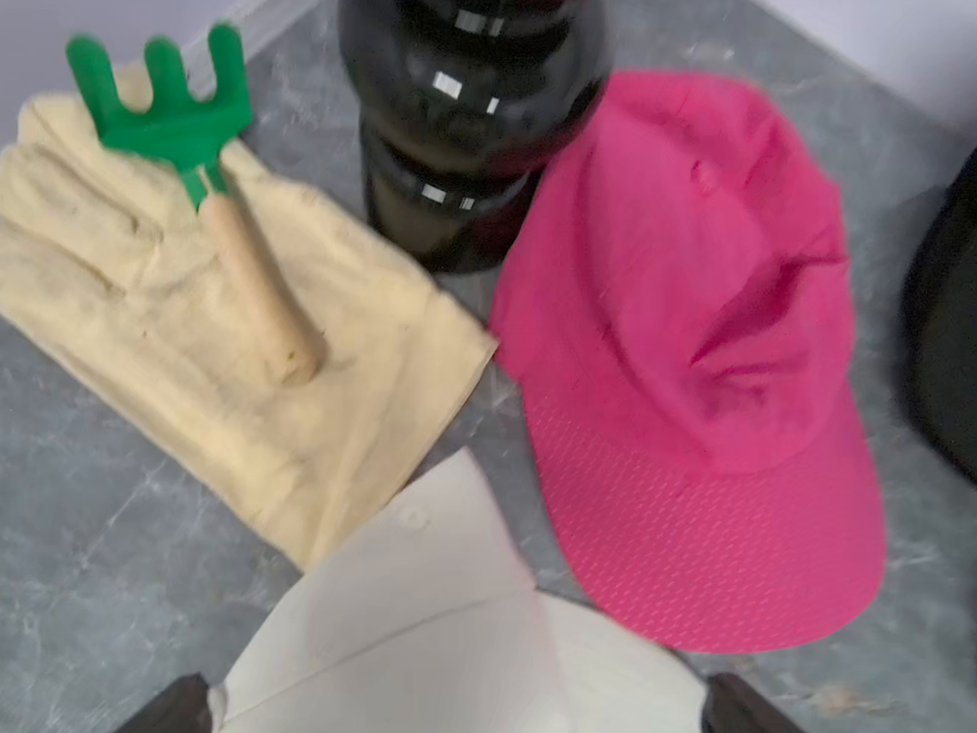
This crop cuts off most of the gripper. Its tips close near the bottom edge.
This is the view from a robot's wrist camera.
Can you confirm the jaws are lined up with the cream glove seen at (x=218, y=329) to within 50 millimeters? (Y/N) N
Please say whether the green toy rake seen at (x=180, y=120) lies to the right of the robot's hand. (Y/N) N
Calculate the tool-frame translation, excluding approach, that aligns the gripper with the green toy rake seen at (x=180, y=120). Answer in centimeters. 12.6 centimeters left / 9.9 centimeters up
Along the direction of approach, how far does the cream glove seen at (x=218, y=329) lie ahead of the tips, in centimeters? 16.5 centimeters
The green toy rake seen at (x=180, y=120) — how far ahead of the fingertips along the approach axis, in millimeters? 213 millimeters
